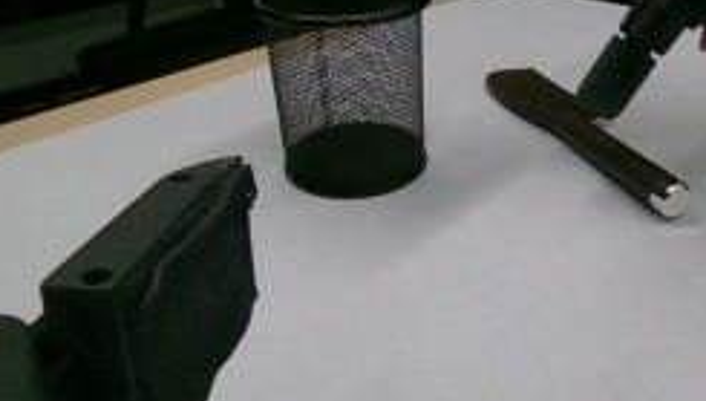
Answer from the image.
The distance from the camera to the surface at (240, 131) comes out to 42.8 cm.
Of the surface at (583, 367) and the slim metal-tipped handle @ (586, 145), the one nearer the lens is the surface at (583, 367).
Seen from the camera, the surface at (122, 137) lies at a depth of 43.5 cm.
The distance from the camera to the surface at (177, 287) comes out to 8.1 cm.
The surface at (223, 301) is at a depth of 9.5 cm.
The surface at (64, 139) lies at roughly 43.5 cm from the camera.
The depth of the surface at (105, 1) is 183.2 cm.
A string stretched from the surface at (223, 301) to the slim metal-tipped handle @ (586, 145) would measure 30.0 cm.
